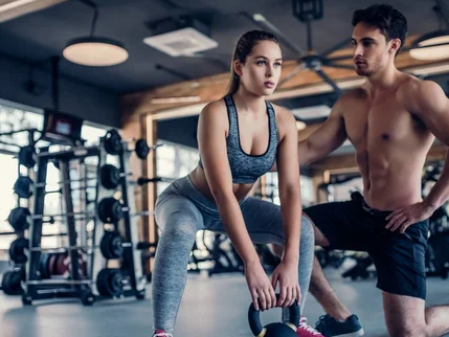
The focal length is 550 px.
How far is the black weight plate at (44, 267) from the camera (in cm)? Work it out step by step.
Endpoints: (45, 252), (44, 278)
Actual size ≈ 24.5 cm
Apparent size = sqrt((45 - 44)^2 + (278 - 252)^2) = 26 px
Distance = focal length * actual size / apparent size = 550 * 24.5 / 26 = 518.3 cm
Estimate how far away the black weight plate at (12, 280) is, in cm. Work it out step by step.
Endpoints: (14, 268), (14, 295)
Actual size ≈ 23.2 cm
Apparent size = 295 - 268 = 27 px
Distance = focal length * actual size / apparent size = 550 * 23.2 / 27 = 472.6 cm
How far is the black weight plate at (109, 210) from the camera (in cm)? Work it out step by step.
Endpoints: (109, 197), (109, 223)
Actual size ≈ 21.3 cm
Apparent size = 223 - 197 = 26 px
Distance = focal length * actual size / apparent size = 550 * 21.3 / 26 = 450.6 cm
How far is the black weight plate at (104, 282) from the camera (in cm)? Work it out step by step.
Endpoints: (104, 268), (106, 297)
Actual size ≈ 23.0 cm
Apparent size = sqrt((106 - 104)^2 + (297 - 268)^2) = 29 px
Distance = focal length * actual size / apparent size = 550 * 23.0 / 29 = 436.2 cm
